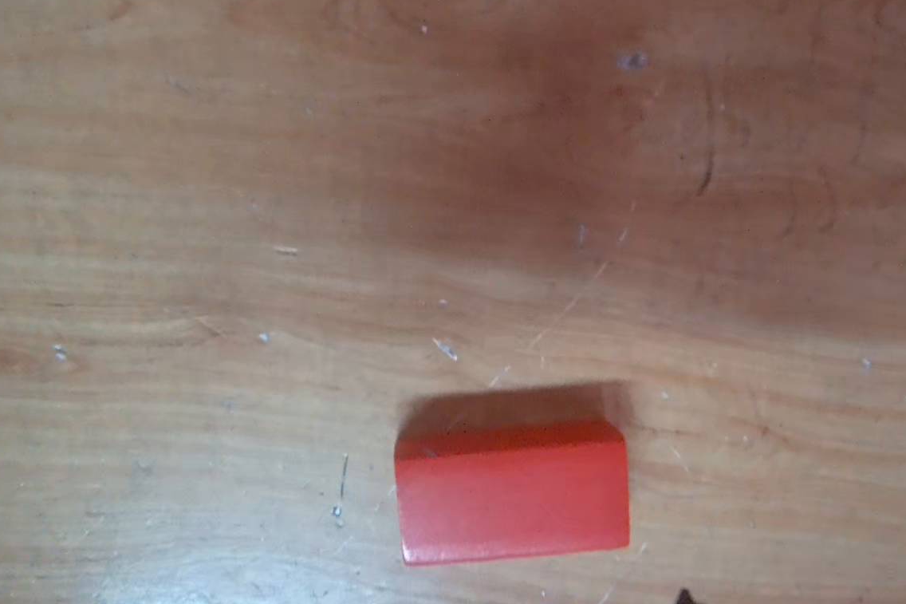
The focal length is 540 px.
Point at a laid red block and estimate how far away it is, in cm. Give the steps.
Location: (525, 491)
Edge pixels: (399, 503), (627, 482)
Apparent size = √((627 - 399)² + (503 - 482)²) = 229 px
Actual size ≈ 6.1 cm
Depth = focal length · actual size / apparent size = 540 · 6.1 / 229 = 14.4 cm
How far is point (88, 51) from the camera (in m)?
0.149
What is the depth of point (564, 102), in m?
0.148
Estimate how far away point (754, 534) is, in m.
0.161
